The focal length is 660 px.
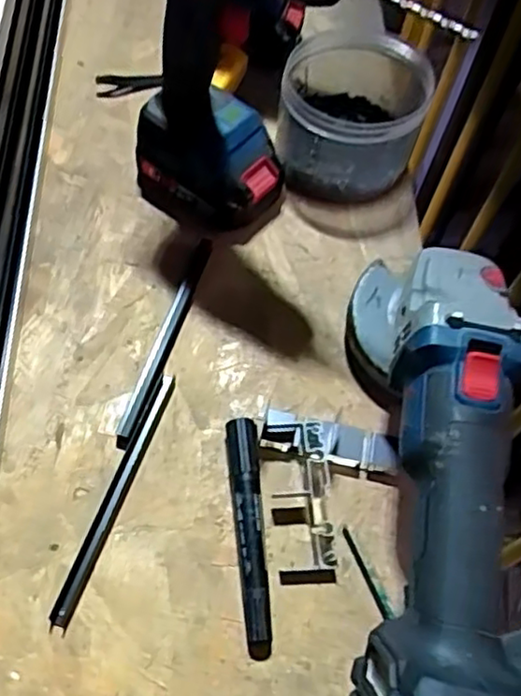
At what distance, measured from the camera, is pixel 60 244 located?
0.525 m

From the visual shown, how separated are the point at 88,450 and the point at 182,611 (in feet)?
0.408

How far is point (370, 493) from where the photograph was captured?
0.435 m

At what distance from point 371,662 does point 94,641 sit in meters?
0.159

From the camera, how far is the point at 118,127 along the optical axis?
60.1 cm

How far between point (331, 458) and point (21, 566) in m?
0.210

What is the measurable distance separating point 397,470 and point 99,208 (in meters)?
0.316

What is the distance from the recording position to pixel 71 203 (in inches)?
21.72

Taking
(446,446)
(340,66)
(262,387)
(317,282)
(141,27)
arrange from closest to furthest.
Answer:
(446,446)
(262,387)
(317,282)
(340,66)
(141,27)

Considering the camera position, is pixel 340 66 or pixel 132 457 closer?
pixel 132 457

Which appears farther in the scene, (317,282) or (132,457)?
(317,282)

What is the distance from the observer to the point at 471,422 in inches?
14.20

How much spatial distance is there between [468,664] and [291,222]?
361 mm

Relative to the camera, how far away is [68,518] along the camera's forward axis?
40.4 centimetres

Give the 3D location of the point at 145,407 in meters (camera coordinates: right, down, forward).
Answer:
(-0.080, 0.042, 0.446)

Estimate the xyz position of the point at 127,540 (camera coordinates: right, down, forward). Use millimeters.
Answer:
(-84, 122, 401)

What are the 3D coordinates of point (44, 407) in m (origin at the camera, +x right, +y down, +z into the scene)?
(-0.152, 0.042, 0.448)

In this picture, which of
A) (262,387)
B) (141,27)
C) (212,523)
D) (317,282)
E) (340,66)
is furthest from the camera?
(141,27)

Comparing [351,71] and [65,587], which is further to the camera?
[351,71]

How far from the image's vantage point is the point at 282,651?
0.376m

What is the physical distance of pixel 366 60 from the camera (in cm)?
58.1

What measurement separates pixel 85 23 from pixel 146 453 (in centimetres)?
47.2

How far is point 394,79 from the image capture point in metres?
0.589
